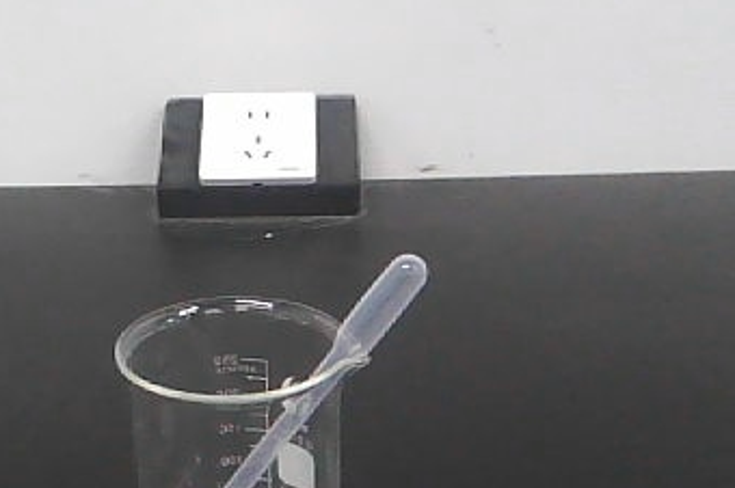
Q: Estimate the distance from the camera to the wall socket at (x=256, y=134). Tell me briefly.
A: Looks like 790 millimetres.
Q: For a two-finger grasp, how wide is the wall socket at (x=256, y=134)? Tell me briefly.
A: Best guess: 85 millimetres.
